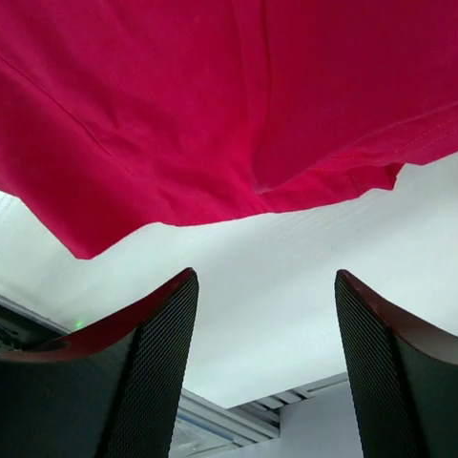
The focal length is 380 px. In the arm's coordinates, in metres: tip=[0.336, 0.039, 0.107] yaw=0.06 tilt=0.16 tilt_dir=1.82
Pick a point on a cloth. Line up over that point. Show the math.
Cloth: pixel (124, 114)
Going straight down, the gripper lands at: (270, 172)
Offset right in the picture ≈ -0.079 m
Offset up in the picture ≈ 0.027 m
Picture right, in the arm's axes = (cos(yaw), sin(yaw)) = (cos(0.06), sin(0.06)) = (0.998, 0.060)
Picture up, in the arm's axes = (-sin(yaw), cos(yaw)) = (-0.060, 0.998)
Move = offset right · picture right + offset up · picture up = -0.079 · (0.998, 0.060) + 0.027 · (-0.060, 0.998) = (-0.080, 0.022) m
Goal = tip + move = (0.336, 0.039) + (-0.080, 0.022) = (0.256, 0.061) m
Distance to move = √((-0.080)² + 0.022²) = 0.083 m
Already lined up (within 0.02 m)? 0.083 ≥ 0.02, so no
